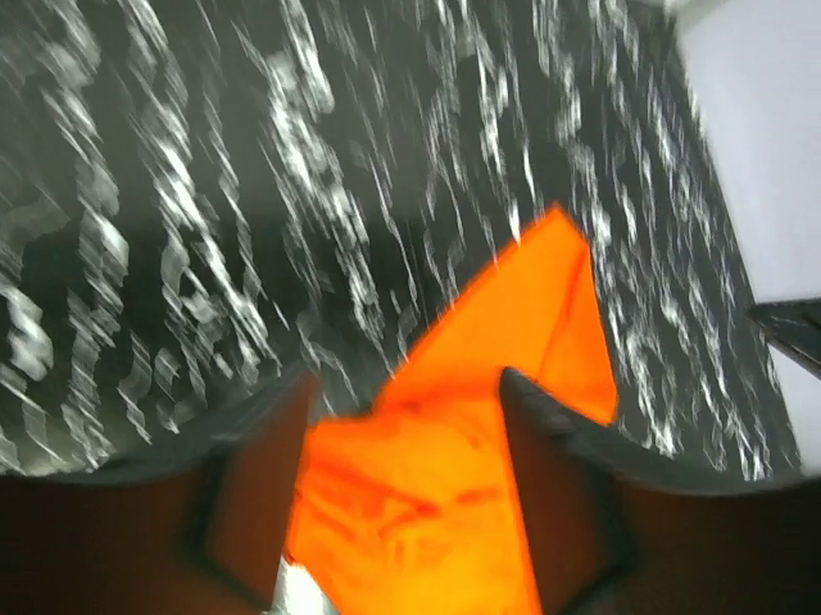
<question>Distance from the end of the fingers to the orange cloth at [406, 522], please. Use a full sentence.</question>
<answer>From the end effector fingertips to the orange cloth at [406, 522] it is 26.7 cm.</answer>
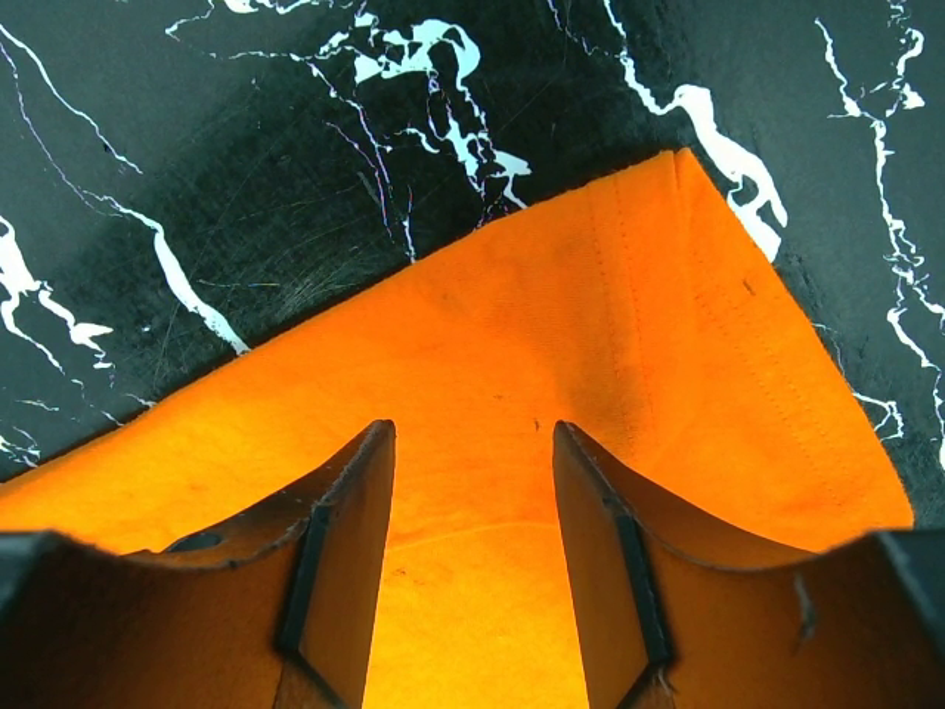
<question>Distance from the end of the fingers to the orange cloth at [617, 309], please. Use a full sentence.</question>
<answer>From the end effector fingertips to the orange cloth at [617, 309] it is 5.1 cm.</answer>
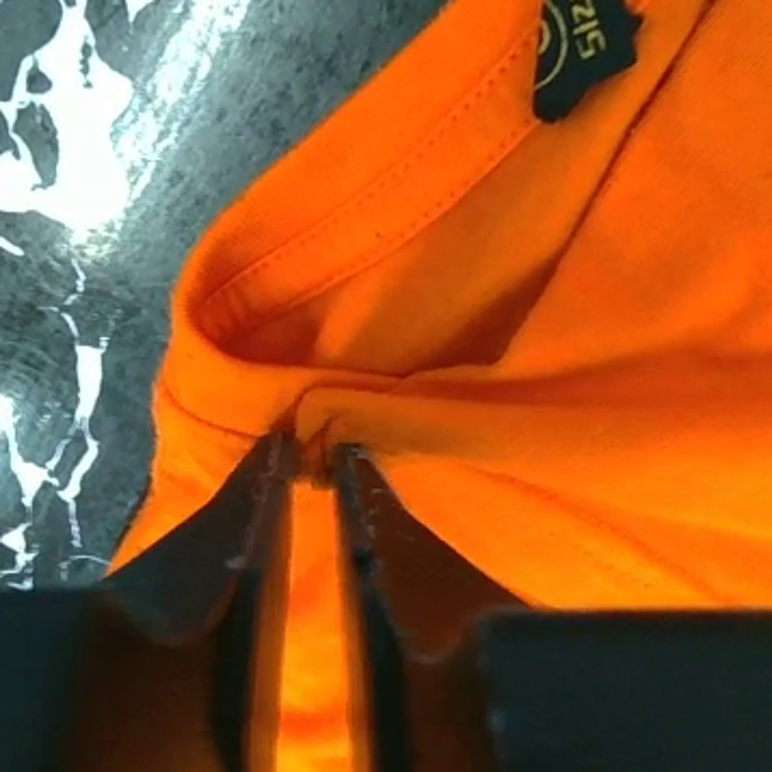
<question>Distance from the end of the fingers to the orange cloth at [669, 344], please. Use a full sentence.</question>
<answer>From the end effector fingertips to the orange cloth at [669, 344] it is 6.2 cm.</answer>
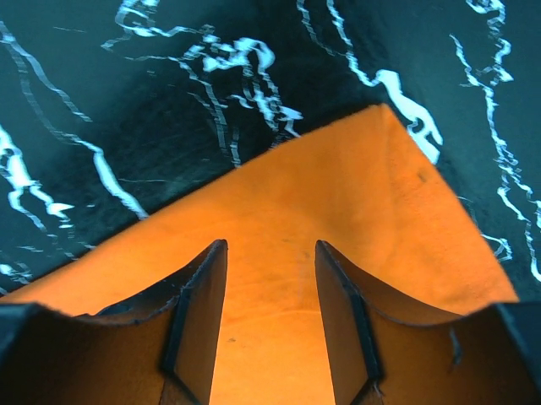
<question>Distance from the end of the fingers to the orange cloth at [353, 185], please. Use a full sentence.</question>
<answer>From the end effector fingertips to the orange cloth at [353, 185] it is 4.9 cm.</answer>
